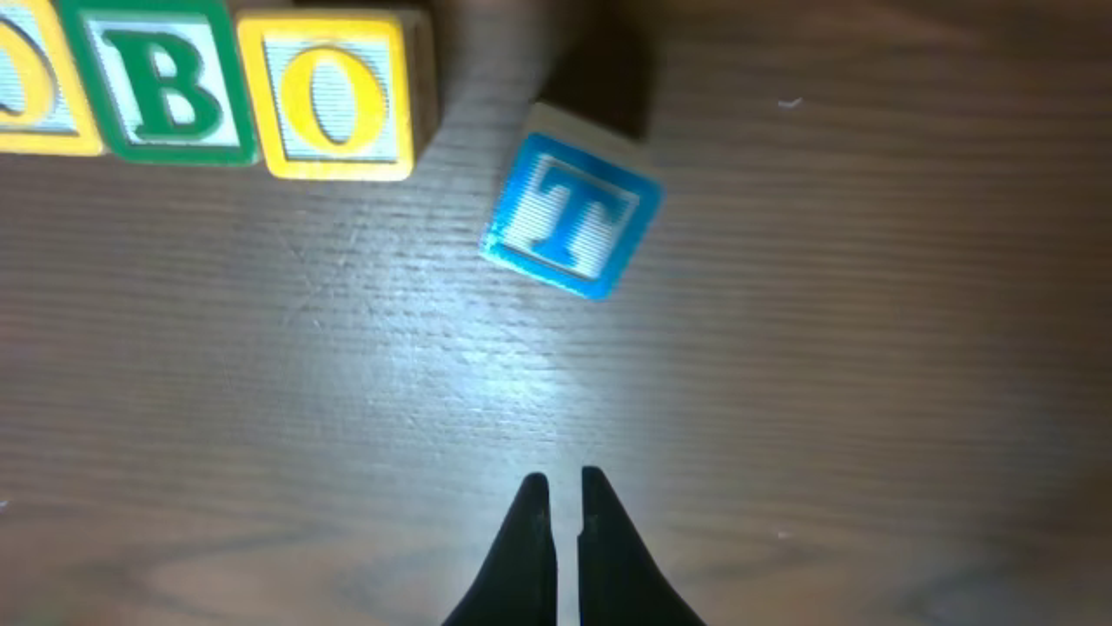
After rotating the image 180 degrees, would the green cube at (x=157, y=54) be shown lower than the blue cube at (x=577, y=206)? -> yes
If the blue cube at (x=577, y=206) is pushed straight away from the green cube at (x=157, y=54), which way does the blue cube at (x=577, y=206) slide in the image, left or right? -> right
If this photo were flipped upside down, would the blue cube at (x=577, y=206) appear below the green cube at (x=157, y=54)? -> no
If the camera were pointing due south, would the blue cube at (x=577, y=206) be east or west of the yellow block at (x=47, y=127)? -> west
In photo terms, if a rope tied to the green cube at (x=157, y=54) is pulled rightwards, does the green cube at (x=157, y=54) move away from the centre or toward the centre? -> toward the centre
